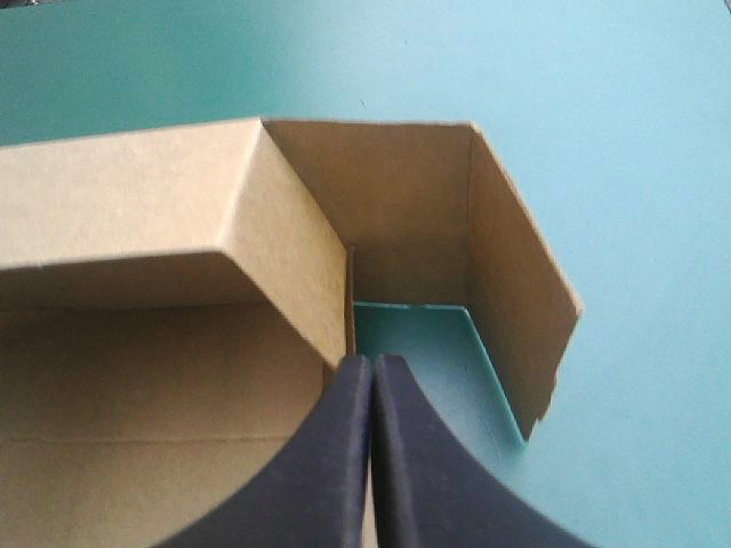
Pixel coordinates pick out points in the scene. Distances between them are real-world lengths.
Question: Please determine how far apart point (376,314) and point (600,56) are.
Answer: Roughly 32.4cm in a straight line.

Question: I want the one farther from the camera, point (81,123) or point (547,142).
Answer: I think point (81,123).

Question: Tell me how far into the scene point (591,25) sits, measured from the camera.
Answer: Close to 54.4cm.

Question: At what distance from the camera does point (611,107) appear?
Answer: The camera is 49.0cm from point (611,107).

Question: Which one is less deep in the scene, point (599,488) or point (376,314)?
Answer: It looks like point (599,488) is nearer.

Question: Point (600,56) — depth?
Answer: About 52.3cm from the camera.

